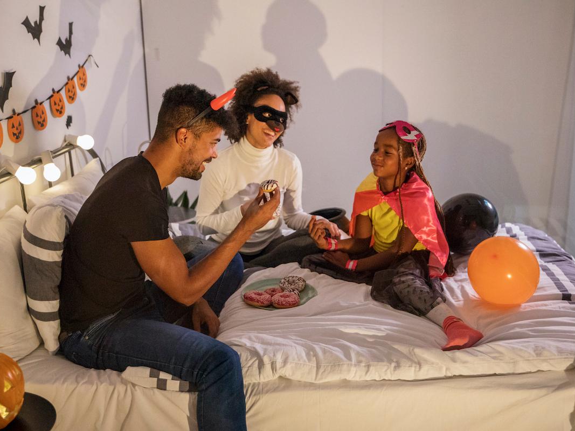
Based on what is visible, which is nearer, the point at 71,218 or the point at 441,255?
the point at 71,218

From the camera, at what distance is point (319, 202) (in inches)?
175

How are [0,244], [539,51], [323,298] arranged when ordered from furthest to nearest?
[539,51]
[323,298]
[0,244]

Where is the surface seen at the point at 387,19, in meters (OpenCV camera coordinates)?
(0.70, -1.38, 4.03)

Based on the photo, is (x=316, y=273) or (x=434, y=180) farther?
(x=434, y=180)

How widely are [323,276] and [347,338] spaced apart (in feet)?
1.90

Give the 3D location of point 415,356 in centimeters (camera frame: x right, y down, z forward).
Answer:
(41, 45, 183)

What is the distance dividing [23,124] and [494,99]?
3.10 metres

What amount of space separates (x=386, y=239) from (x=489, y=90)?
204 cm

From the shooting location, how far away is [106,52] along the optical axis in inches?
134

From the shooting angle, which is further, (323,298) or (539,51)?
(539,51)

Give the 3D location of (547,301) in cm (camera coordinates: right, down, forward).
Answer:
(98, 33, 215)

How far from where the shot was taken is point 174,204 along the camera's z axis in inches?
169

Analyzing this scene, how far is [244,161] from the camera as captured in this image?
284 cm

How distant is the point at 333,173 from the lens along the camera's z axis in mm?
4381

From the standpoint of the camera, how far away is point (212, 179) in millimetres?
2826

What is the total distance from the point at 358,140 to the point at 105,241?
9.36 feet

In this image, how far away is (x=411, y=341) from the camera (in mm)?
1958

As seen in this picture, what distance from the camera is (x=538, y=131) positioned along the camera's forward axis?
158 inches

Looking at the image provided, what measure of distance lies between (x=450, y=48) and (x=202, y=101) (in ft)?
8.84

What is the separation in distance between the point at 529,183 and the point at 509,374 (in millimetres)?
2661

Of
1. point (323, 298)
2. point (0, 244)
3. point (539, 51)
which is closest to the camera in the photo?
point (0, 244)

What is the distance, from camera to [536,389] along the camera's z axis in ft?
5.68
